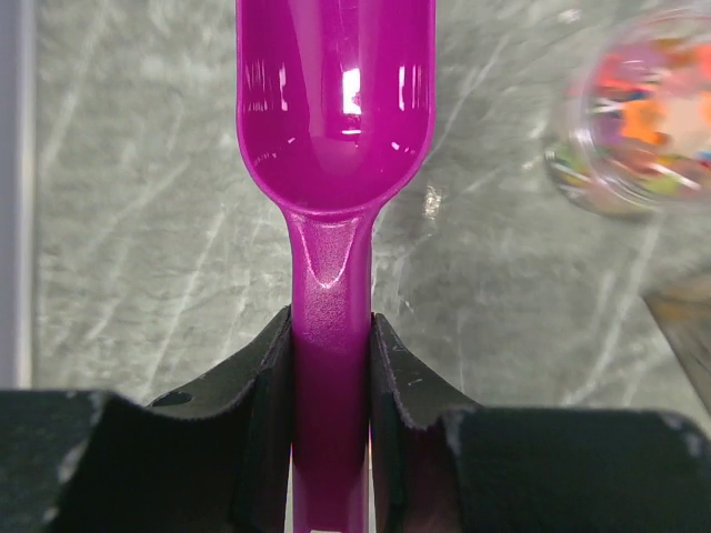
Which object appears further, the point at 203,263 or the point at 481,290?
the point at 203,263

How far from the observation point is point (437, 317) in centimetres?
25.1

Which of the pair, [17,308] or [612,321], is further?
[17,308]

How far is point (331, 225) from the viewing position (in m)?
0.12

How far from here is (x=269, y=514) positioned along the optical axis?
8.9cm

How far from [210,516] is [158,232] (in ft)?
0.80

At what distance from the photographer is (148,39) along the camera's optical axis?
0.27 metres

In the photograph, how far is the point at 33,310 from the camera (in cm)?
29.6

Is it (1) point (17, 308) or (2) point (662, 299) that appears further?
(1) point (17, 308)

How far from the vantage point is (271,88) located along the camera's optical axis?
0.13 meters

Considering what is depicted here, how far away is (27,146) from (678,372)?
42.3cm

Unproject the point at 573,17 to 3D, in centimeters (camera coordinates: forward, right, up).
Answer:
(23.0, 11.8, 13.5)

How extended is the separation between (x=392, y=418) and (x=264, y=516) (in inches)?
1.64

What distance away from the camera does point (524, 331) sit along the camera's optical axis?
24.4 centimetres

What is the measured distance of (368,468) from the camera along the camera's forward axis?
126 mm

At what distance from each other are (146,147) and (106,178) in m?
0.04

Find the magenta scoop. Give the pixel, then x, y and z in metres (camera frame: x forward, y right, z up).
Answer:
[334,111], at (0.136, -0.006, 0.050)

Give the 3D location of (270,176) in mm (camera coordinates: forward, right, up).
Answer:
(118, -23, 25)
